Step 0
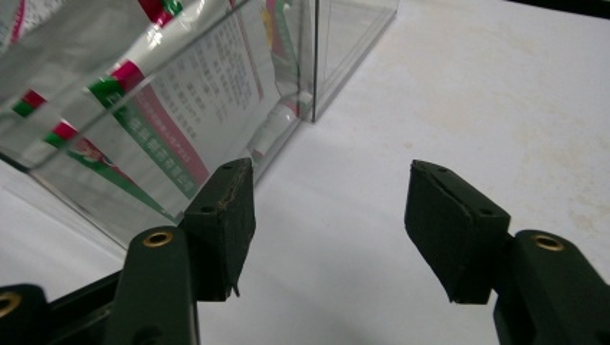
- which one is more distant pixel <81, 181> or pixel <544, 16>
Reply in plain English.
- Between pixel <81, 181> and pixel <544, 16>, the more distant from the lens is pixel <544, 16>.
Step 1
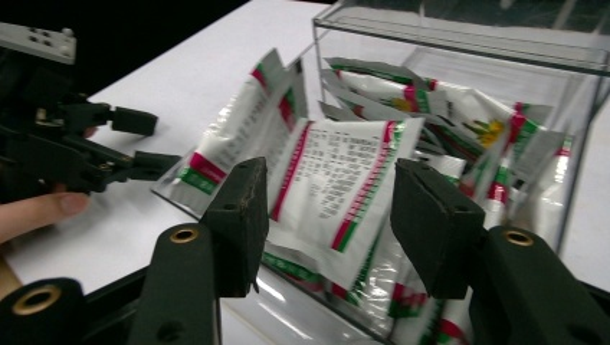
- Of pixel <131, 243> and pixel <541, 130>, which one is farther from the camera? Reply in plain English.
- Of the pair pixel <541, 130> and pixel <131, 243>, the one farther out is pixel <131, 243>.
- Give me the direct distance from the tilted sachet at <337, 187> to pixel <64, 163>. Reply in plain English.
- Straight-line distance, the tilted sachet at <337, 187> to pixel <64, 163>: 0.197m.
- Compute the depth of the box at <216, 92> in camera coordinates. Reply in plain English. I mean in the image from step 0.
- The distance from the camera to the box at <216, 92> is 0.119m.
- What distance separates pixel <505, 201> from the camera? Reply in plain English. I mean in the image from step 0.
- The distance from the camera to pixel <505, 201> is 0.181m.
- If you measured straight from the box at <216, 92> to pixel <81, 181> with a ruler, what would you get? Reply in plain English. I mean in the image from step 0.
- The straight-line distance between the box at <216, 92> and pixel <81, 181> is 0.054m.
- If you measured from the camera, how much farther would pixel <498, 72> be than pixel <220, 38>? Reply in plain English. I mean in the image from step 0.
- Along the optical axis, pixel <498, 72> is offset behind pixel <220, 38> by 0.149m.
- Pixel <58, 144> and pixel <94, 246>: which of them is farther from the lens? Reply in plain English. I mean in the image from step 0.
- Of the pair pixel <58, 144> and pixel <94, 246>, the one farther out is pixel <94, 246>.
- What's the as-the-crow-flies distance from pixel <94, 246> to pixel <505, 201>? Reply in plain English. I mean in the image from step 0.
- The real-world distance between pixel <94, 246> and pixel <505, 201> is approximately 0.229m.
